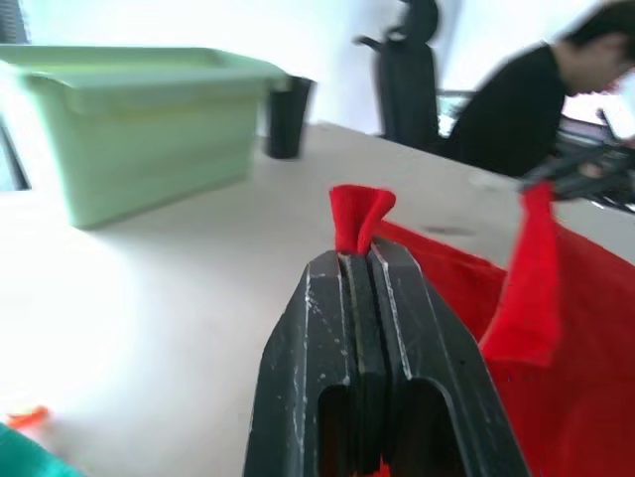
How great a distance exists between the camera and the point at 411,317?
6.3 centimetres

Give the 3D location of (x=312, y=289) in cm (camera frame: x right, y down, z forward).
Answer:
(-0.1, 0.9, 6.9)

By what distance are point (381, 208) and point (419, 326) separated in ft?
0.14

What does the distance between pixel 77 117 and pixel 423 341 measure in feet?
1.05

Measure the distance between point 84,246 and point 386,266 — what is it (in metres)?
0.31

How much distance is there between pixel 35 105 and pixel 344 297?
32.3 cm

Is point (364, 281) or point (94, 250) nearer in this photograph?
point (364, 281)

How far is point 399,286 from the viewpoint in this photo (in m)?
0.07

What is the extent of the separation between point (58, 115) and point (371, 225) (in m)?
0.30

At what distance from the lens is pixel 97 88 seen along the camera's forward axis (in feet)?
0.88

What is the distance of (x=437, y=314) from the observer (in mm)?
65

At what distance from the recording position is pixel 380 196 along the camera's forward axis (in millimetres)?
102

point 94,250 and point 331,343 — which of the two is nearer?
point 331,343

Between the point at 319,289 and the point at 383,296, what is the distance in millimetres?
11

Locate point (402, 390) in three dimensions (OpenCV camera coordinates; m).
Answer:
(0.012, 0.022, 0.056)

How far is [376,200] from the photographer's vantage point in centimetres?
10.1

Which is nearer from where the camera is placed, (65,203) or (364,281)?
(364,281)

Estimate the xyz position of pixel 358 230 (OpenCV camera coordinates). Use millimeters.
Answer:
(9, -2, 92)

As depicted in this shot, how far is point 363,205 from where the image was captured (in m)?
0.10

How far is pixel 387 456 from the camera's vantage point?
6.1 centimetres

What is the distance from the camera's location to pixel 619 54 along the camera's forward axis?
1070 mm
